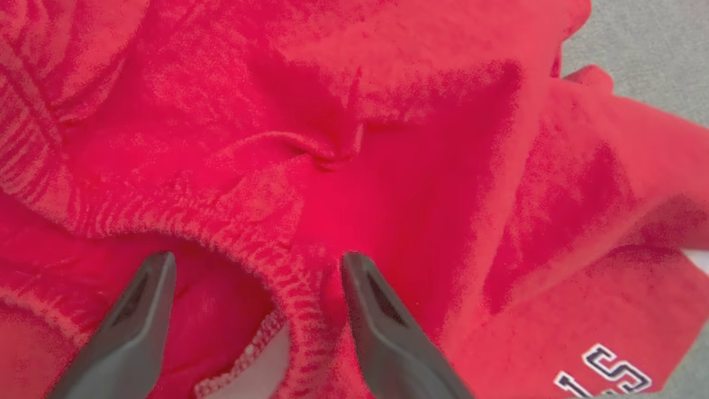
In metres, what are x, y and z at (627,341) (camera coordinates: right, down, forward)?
(0.091, 0.048, 0.160)

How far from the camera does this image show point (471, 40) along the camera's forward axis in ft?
0.39

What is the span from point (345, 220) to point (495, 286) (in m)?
0.05

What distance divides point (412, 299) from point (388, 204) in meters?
0.03

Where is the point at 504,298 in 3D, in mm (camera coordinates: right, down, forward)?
(46, 31, 144)

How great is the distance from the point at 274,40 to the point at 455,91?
48 mm

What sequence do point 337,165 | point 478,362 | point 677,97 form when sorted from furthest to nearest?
point 677,97 > point 478,362 > point 337,165

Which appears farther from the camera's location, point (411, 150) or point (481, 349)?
point (481, 349)

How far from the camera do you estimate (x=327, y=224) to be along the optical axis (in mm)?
123

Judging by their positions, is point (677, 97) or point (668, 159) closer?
point (668, 159)

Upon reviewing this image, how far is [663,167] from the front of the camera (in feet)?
0.45

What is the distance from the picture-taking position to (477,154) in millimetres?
118

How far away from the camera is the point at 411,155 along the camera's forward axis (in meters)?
0.12

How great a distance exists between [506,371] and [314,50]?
0.12m

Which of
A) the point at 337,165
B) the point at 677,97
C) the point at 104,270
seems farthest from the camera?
the point at 677,97

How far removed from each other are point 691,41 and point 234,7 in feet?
0.78

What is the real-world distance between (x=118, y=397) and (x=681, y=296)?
179mm

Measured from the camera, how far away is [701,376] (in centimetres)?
19.2

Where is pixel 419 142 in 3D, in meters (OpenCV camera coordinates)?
(0.017, -0.015, 0.124)

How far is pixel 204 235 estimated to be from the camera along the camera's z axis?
0.10 meters

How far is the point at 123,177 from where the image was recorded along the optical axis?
0.335 feet

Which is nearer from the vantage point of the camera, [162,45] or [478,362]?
[162,45]

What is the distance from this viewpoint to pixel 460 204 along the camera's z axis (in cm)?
11.8
